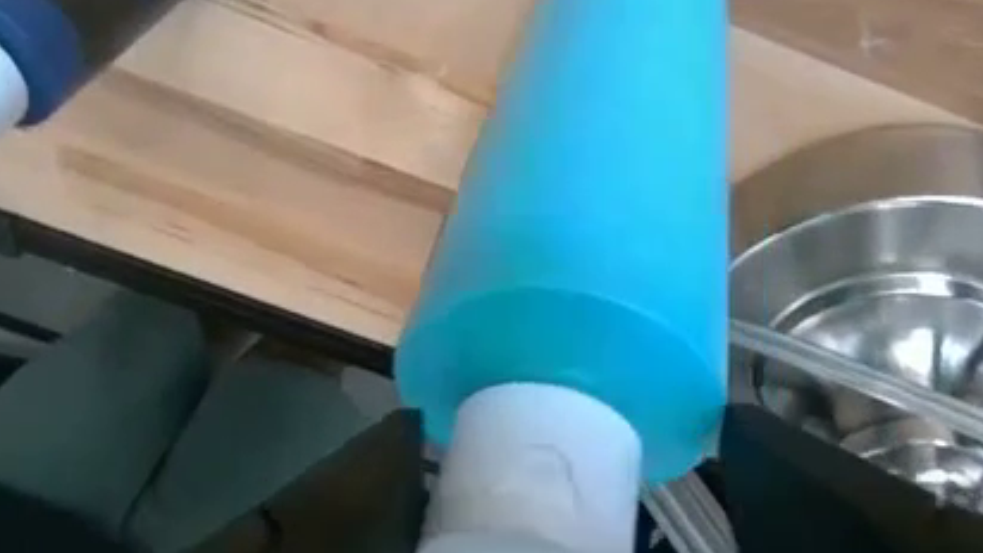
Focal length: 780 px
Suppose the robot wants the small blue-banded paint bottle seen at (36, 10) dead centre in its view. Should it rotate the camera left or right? left
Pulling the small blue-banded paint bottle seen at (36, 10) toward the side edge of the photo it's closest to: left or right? left
